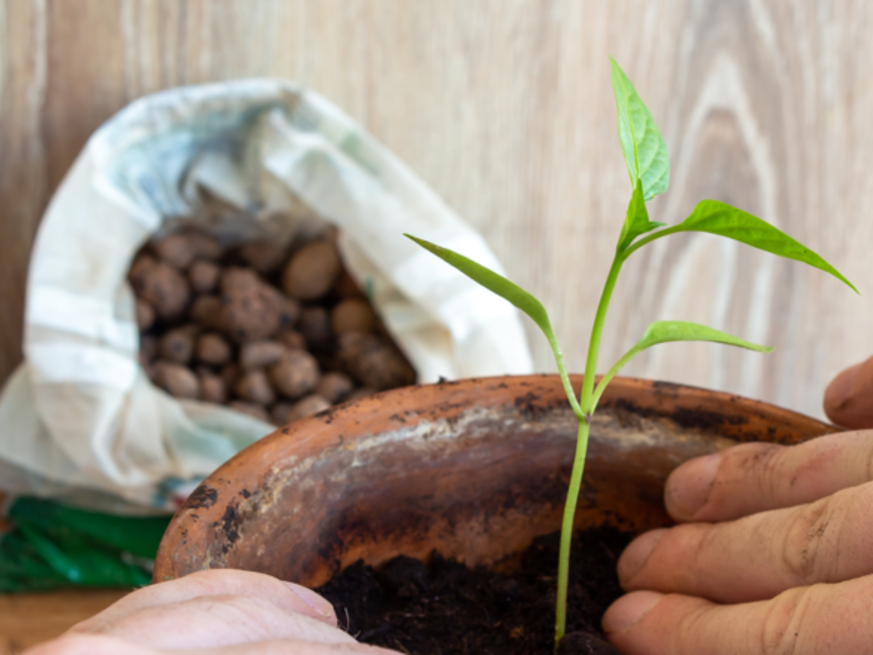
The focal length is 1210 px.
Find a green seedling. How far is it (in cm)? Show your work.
Position in the image: (630, 241)
Edges: (557, 648), (654, 119)
Apparent size = √((654 - 557)² + (648 - 119)²) = 538 px
Actual size ≈ 12.7 cm
Depth = focal length × actual size / apparent size = 1210 × 12.7 / 538 = 28.6 cm
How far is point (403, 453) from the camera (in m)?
0.36
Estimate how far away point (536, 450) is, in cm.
37.2
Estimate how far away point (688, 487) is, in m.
0.35
